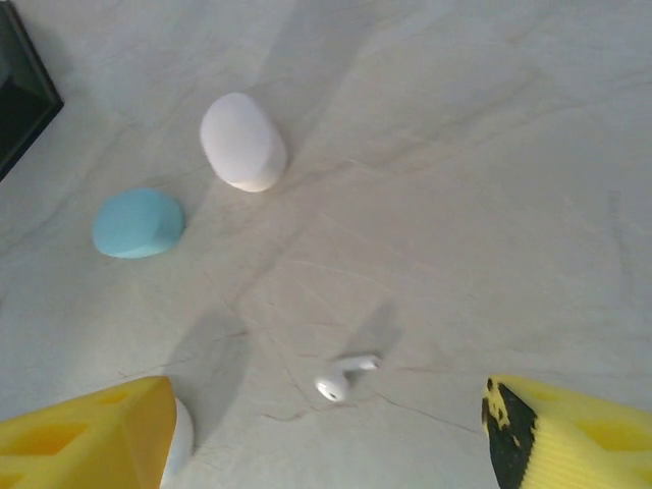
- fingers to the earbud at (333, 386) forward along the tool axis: 3 inches.
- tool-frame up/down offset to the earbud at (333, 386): 3 inches down.
